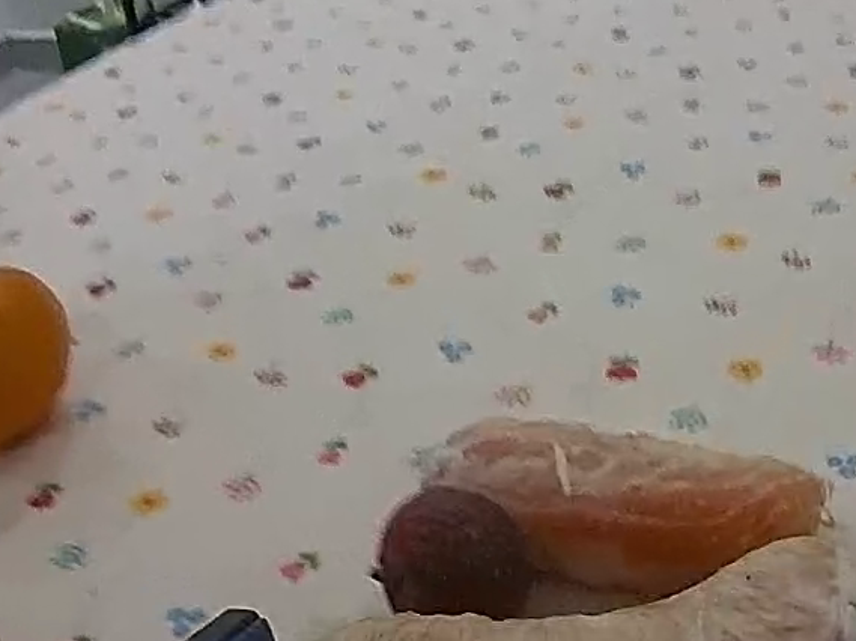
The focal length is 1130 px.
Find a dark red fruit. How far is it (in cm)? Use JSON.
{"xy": [452, 549], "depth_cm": 17.5}
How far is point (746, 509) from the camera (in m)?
0.18
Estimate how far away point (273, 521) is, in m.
0.21
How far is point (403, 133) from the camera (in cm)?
34.3
